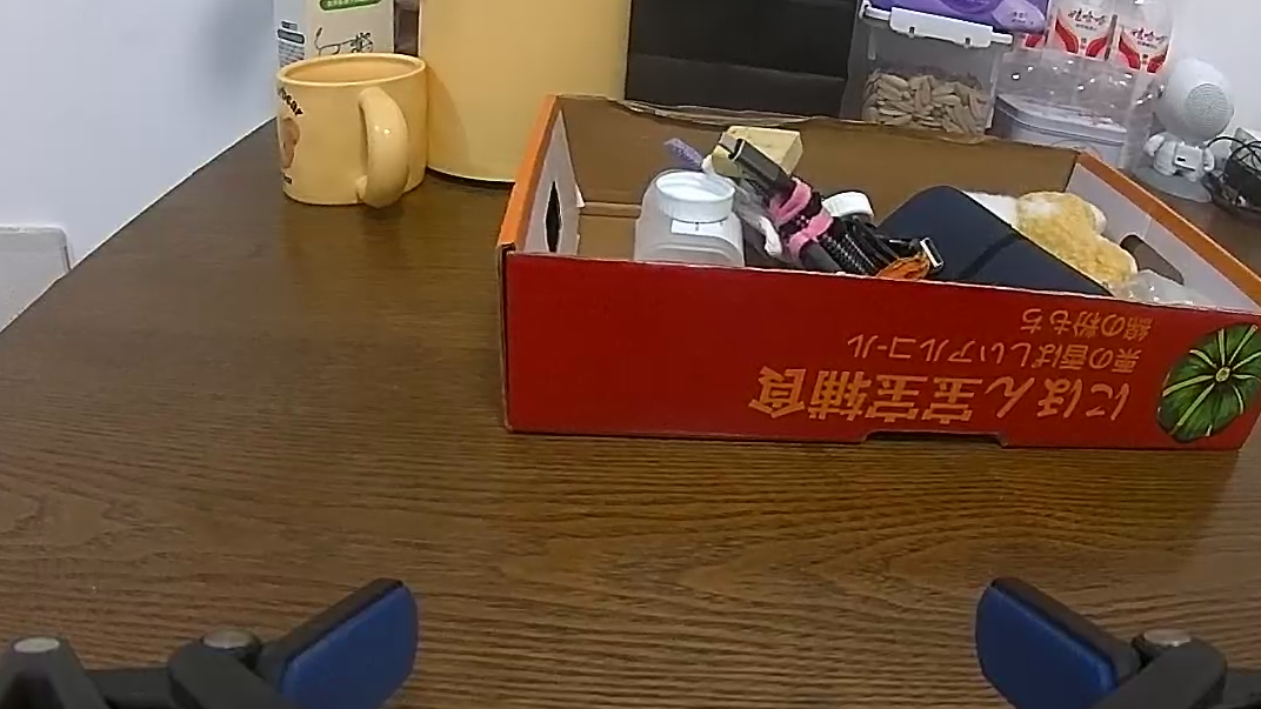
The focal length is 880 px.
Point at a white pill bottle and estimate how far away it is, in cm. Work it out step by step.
Position in the image: (689, 220)
Opposite edges: (639, 214), (737, 219)
Apparent size = √((737 − 639)² + (219 − 214)²) = 98 px
Actual size ≈ 3.8 cm
Distance = focal length × actual size ÷ apparent size = 880 × 3.8 ÷ 98 = 34.1 cm
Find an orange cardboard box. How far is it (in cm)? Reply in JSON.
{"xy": [822, 373], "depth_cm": 30.4}
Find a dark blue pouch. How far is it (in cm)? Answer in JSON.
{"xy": [975, 255], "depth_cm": 37.3}
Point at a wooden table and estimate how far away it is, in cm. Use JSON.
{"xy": [233, 432], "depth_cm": 29.3}
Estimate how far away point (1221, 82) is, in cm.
68.8
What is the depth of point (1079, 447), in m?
0.335
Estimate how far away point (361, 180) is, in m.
0.476
